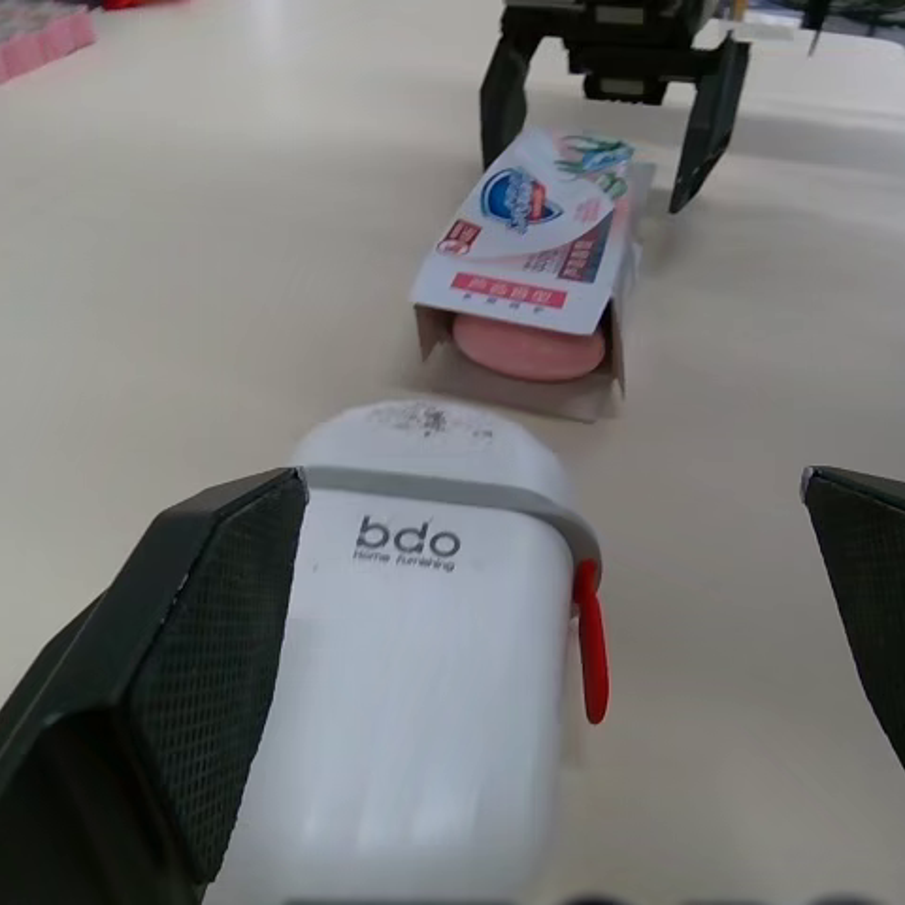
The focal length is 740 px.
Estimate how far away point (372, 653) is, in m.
0.114
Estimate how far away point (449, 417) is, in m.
0.161
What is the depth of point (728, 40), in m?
0.290
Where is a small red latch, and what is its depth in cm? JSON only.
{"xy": [594, 658], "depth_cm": 14.0}
